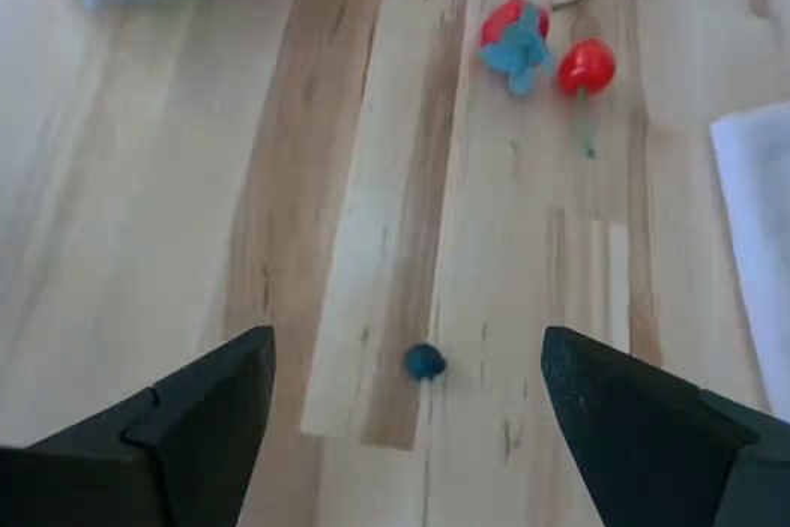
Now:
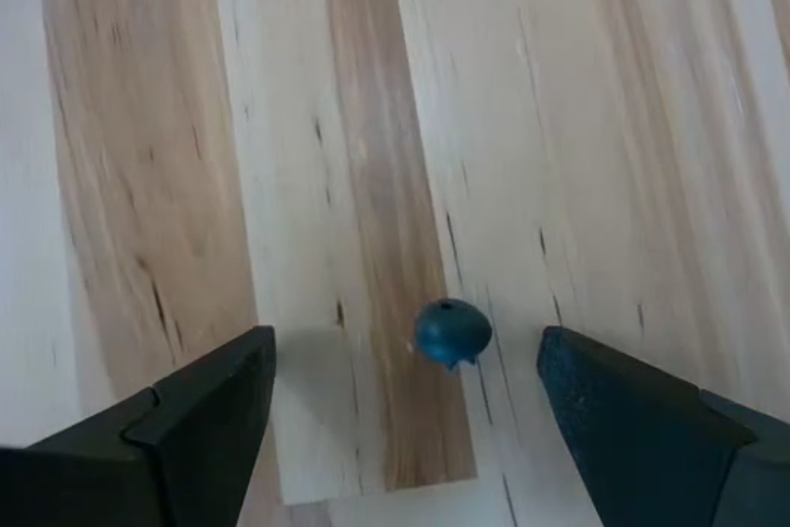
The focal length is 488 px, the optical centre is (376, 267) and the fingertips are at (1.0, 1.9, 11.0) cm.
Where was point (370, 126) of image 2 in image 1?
[412, 241]
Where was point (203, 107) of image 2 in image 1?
[328, 198]
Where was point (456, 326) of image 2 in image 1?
[428, 357]
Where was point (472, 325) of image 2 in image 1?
[436, 359]
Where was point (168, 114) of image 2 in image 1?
[308, 195]
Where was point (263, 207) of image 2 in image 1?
[342, 263]
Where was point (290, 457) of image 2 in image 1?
[311, 404]
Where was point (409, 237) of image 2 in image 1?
[415, 306]
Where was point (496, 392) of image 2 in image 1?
[437, 404]
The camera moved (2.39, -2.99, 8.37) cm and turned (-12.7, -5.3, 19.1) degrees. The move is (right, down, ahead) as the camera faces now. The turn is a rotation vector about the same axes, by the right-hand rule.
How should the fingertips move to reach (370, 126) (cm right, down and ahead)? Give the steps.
In image 1: (412, 241)
Lens distortion: small
Corrected for the turn = (412, 241) rotated by (12.7, 5.3, -19.1) degrees = (430, 112)
Shift in x = 430 - 370 = 60 px
Pixels from centre = 430 - 376 = 54 px
Depth = (focal length × move right - pixels from centre × move ahead) / shift = (488 × 2.39 - 54 × 8.37) / 60 = (1166.32 - 451.98) / 60 = 714.34 / 60 = 11.9 cm
Right of the camera = (x - centre x) × depth / focal length = (370 - 376) × 11.9 / 488 = -0.1 cm
Down from the camera = (y - centre y) × depth / focal length = (126 - 267) × 11.9 / 488 = -3.4 cm
From the fingertips = (right, down, depth) - fingertips = (-0.1, -3.4, 11.9) - (1.0, 1.9, 11.0) = (-1.1, -5.3, 0.9) cm
Would closing now pinch that exact spot? no
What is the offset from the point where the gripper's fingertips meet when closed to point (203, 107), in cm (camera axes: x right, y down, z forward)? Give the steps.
In image 1: (328, 198)
Lens distortion: small
Corrected for the turn = (328, 198) rotated by (12.7, 5.3, -19.1) degrees = (332, 98)
Shift in x = 332 - 203 = 129 px
Pixels from centre = 332 - 376 = -44 px
Depth = (focal length × move right - pixels from centre × move ahead) / shift = (488 × 2.39 - (-44) × 8.37) / 129 = (1166.32 - (-368.28)) / 129 = 1534.6 / 129 = 11.9 cm
Right of the camera = (x - centre x) × depth / focal length = (203 - 376) × 11.9 / 488 = -4.2 cm
Down from the camera = (y - centre y) × depth / focal length = (107 - 267) × 11.9 / 488 = -3.9 cm
From the fingertips = (right, down, depth) - fingertips = (-4.2, -3.9, 11.9) - (1.0, 1.9, 11.0) = (-5.2, -5.8, 0.9) cm
Would closing now pinch that exact spot? no
